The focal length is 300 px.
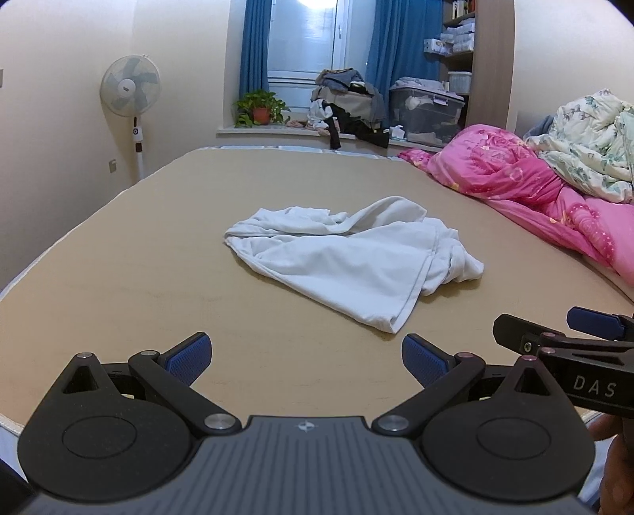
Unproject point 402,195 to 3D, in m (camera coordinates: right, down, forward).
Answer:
(0.296, -0.227, 0.943)

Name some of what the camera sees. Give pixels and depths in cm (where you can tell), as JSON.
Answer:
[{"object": "standing fan", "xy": [131, 91], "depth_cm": 141.1}, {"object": "floral quilt", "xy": [586, 146]}, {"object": "potted plant", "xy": [260, 108], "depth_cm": 213.5}, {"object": "pink quilt", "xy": [534, 190], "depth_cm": 86.6}, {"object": "crumpled white garment", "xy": [349, 261], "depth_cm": 47.6}]

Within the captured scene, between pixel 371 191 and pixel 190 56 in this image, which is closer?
pixel 371 191

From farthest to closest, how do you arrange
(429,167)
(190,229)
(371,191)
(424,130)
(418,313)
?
(424,130) → (429,167) → (371,191) → (190,229) → (418,313)

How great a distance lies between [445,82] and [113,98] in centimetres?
276.9

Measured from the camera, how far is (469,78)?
1790mm

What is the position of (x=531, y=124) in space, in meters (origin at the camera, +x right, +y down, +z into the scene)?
(1.335, -0.844, 1.304)

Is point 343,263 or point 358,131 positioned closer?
point 343,263

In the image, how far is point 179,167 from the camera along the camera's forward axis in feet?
3.434

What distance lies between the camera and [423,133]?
203.6 centimetres

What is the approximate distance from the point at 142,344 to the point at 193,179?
72.3cm

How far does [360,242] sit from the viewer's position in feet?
1.669

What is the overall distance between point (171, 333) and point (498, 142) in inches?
54.71

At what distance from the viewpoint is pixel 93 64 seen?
1.188 meters

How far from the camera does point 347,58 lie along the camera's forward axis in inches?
90.05

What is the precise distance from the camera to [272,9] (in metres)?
1.989

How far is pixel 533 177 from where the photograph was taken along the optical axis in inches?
34.08

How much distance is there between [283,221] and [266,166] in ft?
1.878
